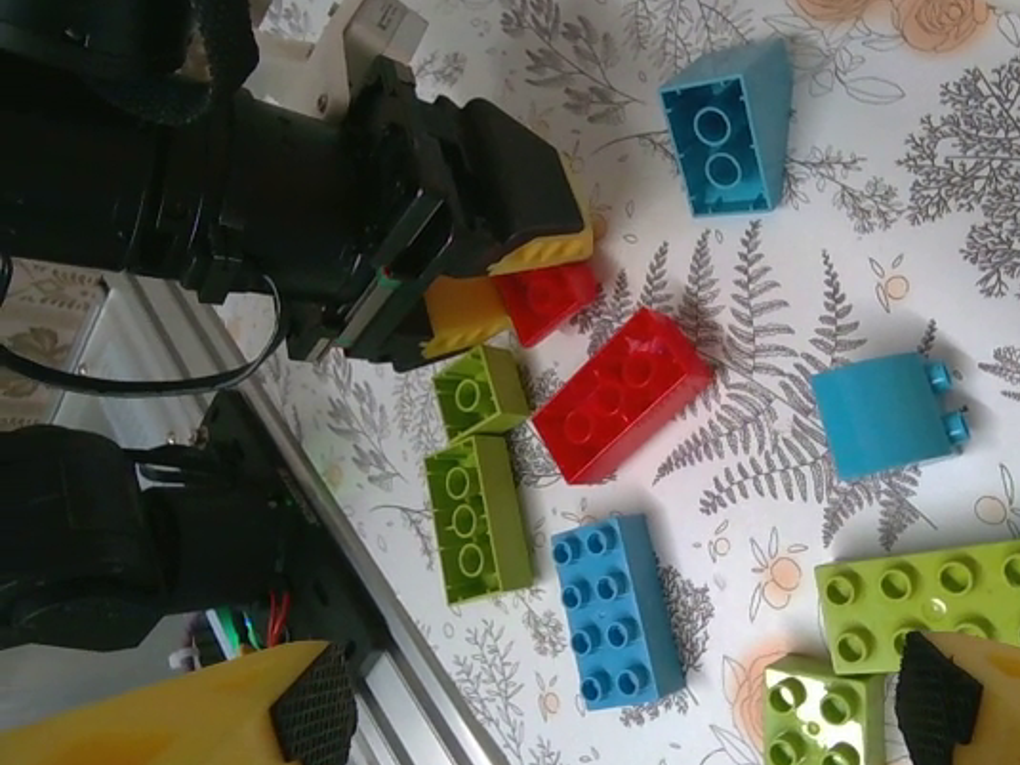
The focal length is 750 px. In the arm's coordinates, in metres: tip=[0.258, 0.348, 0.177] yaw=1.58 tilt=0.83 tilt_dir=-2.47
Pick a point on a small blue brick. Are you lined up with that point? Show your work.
Small blue brick: at (624, 647)
Going straight down, the gripper lands at: (897, 585)
Gap right in the image ≈ -0.092 m
Gap up in the image ≈ -0.023 m
Image right, in the arm's axes = (cos(yaw), sin(yaw)) = (cos(1.58), sin(1.58)) = (-0.009, 1.000)
Image up, in the arm's axes = (-sin(yaw), cos(yaw)) = (-1.000, -0.009)
Move = gap right × image right + gap up × image up = -0.092 × (-0.009, 1.000) + (-0.023) × (-1.000, -0.009) = (0.024, -0.092) m
New position = tip + move = (0.258, 0.348) + (0.024, -0.092) = (0.282, 0.256) m
Length of the move = √(0.024² + (-0.092)²) = 0.095 m
Lined up (within 0.02 m)? 0.095 ≥ 0.02, so no
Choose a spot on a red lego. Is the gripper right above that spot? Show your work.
Red lego: at (645, 374)
Going straight down, the gripper lands at: (897, 585)
Gap right in the image ≈ -0.081 m
Gap up in the image ≈ 0.071 m
Image right, in the arm's axes = (cos(yaw), sin(yaw)) = (cos(1.58), sin(1.58)) = (-0.009, 1.000)
Image up, in the arm's axes = (-sin(yaw), cos(yaw)) = (-1.000, -0.009)
Move = gap right × image right + gap up × image up = -0.081 × (-0.009, 1.000) + 0.071 × (-1.000, -0.009) = (-0.070, -0.082) m
New position = tip + move = (0.258, 0.348) + (-0.070, -0.082) = (0.188, 0.266) m
Length of the move = √((-0.070)² + (-0.082)²) = 0.108 m
Lined up (within 0.02 m)? 0.108 ≥ 0.02, so no
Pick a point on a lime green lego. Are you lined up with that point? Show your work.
Lime green lego: at (994, 590)
Going straight down, the gripper lands at: (897, 585)
Gap right in the image ≈ 0.024 m
Gap up in the image ≈ -0.001 m
Image right, in the arm's axes = (cos(yaw), sin(yaw)) = (cos(1.58), sin(1.58)) = (-0.009, 1.000)
Image up, in the arm's axes = (-sin(yaw), cos(yaw)) = (-1.000, -0.009)
Move = gap right × image right + gap up × image up = 0.024 × (-0.009, 1.000) + (-0.001) × (-1.000, -0.009) = (0.001, 0.024) m
New position = tip + move = (0.258, 0.348) + (0.001, 0.024) = (0.259, 0.372) m
Length of the move = √(0.001² + 0.024²) = 0.024 m
Lined up (within 0.02 m)? 0.024 ≥ 0.02, so no
